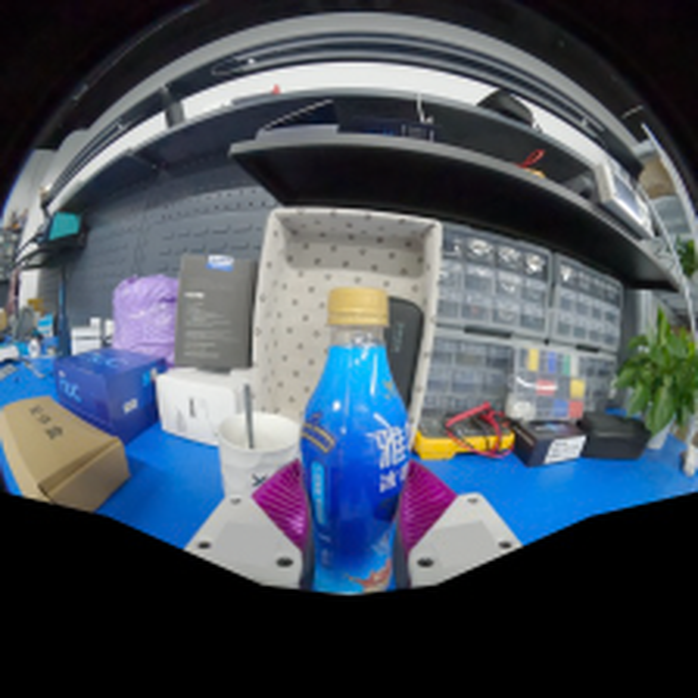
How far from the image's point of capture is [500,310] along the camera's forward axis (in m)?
0.441

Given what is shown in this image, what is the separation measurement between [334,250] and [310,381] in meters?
0.224

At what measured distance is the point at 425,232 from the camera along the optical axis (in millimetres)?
366

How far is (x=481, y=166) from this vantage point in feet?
0.927

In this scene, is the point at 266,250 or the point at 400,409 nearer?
the point at 400,409

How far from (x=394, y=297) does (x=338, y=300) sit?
0.282 meters

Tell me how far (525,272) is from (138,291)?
744mm

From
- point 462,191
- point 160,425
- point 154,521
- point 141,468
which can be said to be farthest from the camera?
point 462,191

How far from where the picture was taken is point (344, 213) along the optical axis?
34.8 centimetres

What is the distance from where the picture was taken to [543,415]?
0.386 meters

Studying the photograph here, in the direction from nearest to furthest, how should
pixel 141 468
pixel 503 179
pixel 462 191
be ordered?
1. pixel 141 468
2. pixel 503 179
3. pixel 462 191

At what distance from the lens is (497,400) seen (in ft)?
1.503

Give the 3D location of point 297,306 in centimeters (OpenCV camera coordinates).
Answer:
(-8.9, -6.8, 44.7)

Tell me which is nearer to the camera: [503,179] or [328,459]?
[328,459]

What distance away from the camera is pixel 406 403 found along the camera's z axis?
1.229 feet

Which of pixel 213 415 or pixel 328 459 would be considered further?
pixel 213 415

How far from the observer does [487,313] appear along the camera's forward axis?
1.456 ft

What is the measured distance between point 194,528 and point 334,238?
1.462 ft

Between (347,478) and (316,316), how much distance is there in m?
0.367

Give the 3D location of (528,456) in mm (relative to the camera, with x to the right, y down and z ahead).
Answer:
(285, 175, 341)

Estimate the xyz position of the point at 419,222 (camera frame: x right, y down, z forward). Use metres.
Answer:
(0.095, -0.174, 0.344)

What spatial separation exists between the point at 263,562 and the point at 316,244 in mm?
444

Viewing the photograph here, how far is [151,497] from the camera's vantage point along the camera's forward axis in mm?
197
